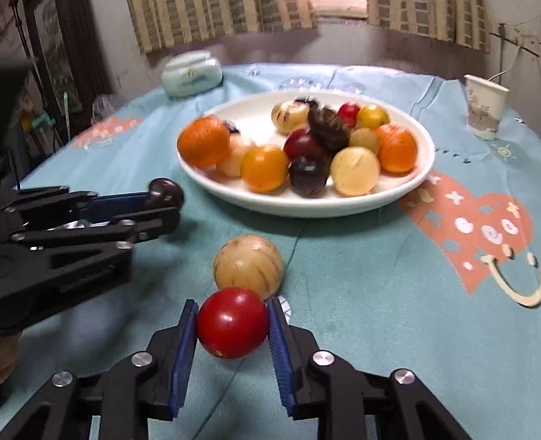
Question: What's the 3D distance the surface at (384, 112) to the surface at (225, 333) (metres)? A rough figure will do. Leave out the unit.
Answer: 0.27

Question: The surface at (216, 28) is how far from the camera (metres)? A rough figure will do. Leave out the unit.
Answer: 0.91

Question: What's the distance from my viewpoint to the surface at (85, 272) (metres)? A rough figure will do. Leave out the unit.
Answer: 0.09

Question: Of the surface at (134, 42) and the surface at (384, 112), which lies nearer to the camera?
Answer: surface at (384, 112)

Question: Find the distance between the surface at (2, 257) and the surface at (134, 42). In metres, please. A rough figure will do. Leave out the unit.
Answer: 1.61

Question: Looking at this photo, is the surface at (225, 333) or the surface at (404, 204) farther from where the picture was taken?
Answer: surface at (404, 204)

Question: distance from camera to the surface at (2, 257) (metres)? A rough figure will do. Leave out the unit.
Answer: 0.06

